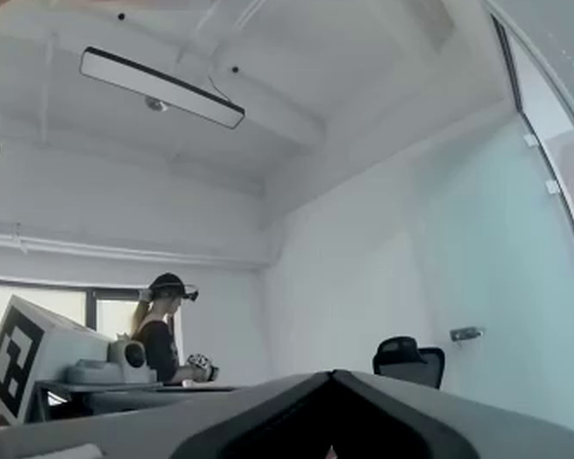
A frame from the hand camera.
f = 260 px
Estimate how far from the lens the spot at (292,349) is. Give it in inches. Around 107.3 inches.
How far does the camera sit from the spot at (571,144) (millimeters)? It's about 1243 millimeters away.
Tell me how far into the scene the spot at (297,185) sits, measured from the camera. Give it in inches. Estimated at 121.4 inches.
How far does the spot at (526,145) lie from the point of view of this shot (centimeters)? 119.8 centimeters or so.
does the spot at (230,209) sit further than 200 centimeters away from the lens Yes
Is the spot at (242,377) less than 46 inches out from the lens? No
